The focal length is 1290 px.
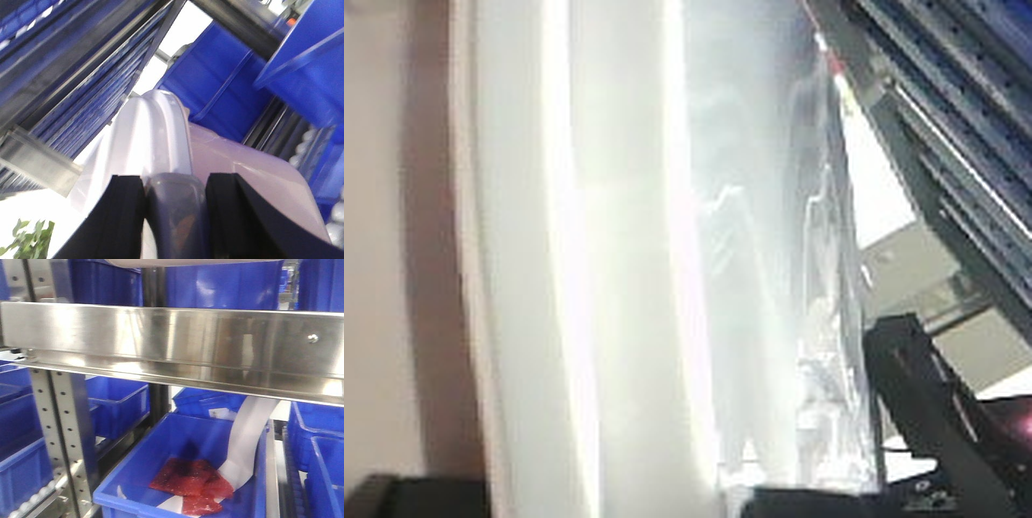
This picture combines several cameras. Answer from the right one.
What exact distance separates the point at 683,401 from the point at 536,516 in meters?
0.02

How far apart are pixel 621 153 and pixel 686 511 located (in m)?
0.03

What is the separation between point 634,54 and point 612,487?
0.04 m

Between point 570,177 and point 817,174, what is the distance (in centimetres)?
8.1

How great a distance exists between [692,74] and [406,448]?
45 mm

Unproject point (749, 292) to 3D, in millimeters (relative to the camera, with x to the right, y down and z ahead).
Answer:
(6, 4, 137)

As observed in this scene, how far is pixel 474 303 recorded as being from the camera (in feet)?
0.35

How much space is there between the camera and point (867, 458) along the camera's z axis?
20.2 cm

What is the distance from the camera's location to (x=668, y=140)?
11.5cm

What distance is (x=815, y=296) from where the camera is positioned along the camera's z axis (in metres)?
0.17

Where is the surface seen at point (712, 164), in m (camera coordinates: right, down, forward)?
(0.002, -0.009, 0.129)

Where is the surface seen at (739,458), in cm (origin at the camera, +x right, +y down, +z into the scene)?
(0.5, 1.8, 12.0)

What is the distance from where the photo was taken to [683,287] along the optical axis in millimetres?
111

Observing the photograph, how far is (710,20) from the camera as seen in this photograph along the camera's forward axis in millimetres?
135

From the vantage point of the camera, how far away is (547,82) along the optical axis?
0.11 meters

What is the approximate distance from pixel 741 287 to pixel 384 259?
1.44 inches

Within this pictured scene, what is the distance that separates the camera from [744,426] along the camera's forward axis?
4.90 inches

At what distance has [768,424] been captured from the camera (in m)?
0.14
